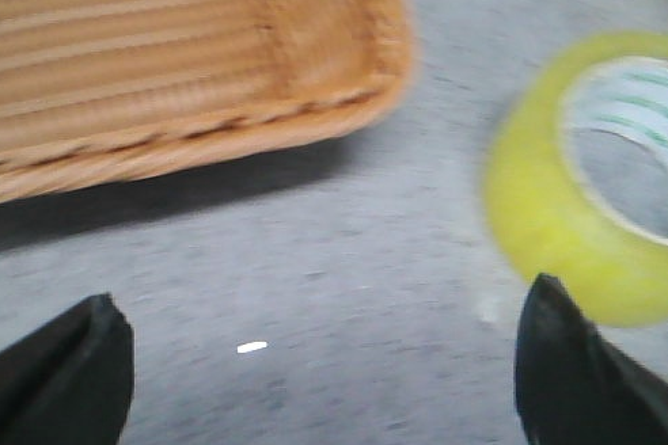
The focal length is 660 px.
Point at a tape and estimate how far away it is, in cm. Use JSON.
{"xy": [656, 91], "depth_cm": 27.7}
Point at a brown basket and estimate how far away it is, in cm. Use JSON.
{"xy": [94, 44], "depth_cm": 28.1}
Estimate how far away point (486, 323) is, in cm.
25.8
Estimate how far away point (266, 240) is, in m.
0.26
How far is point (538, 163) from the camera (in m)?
0.24
